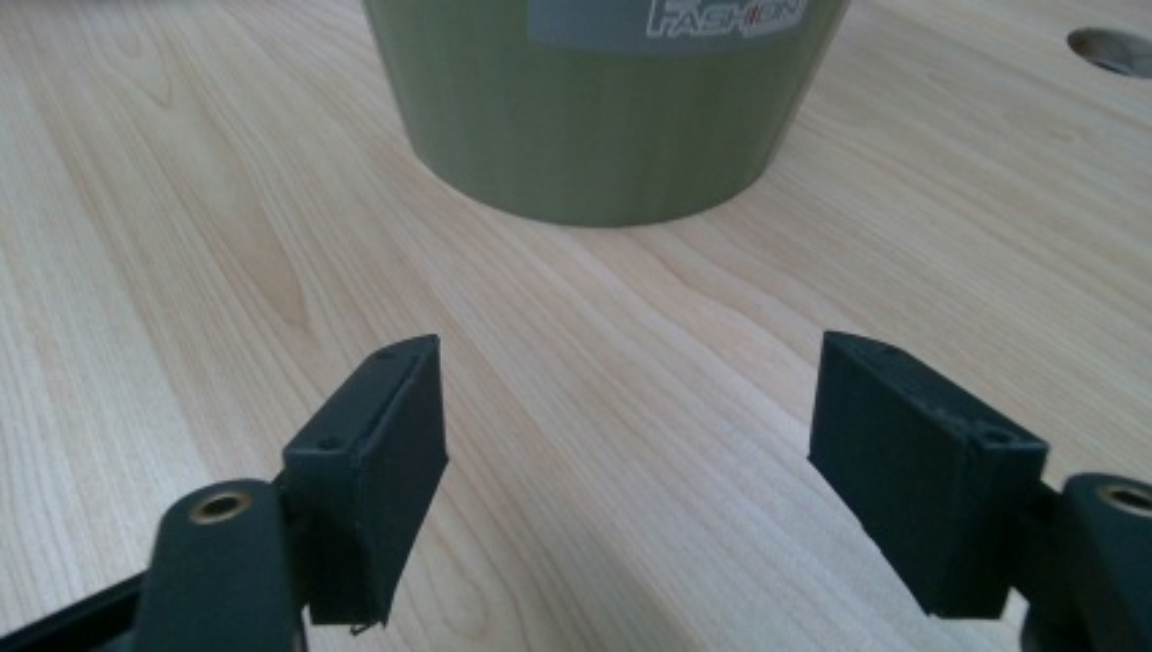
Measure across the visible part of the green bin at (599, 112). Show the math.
Real size ≈ 13.7 cm
Opposite edges: (400, 112), (792, 112)
Apparent size = 792 − 400 = 392 px
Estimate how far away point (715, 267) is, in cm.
20.1
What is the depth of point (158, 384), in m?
0.167
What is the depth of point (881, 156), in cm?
24.0
